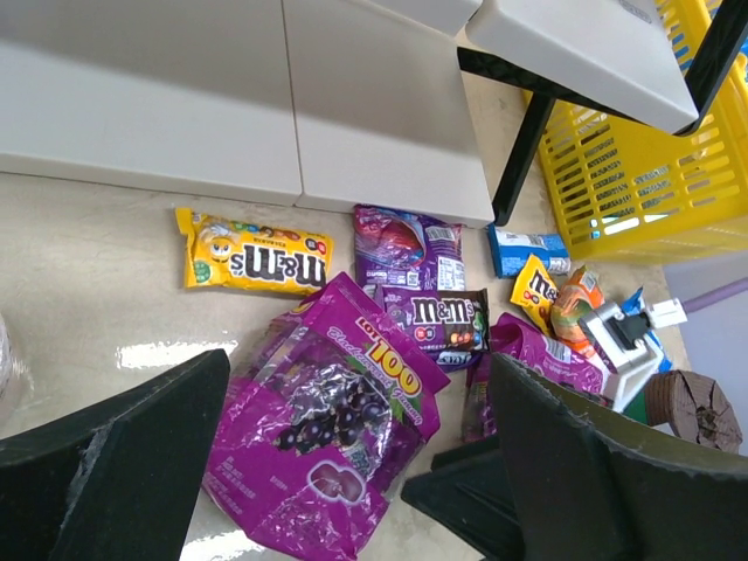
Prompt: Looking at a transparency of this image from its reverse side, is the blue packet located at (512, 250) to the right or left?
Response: left

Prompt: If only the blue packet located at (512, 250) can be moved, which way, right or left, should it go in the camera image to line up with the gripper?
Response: left

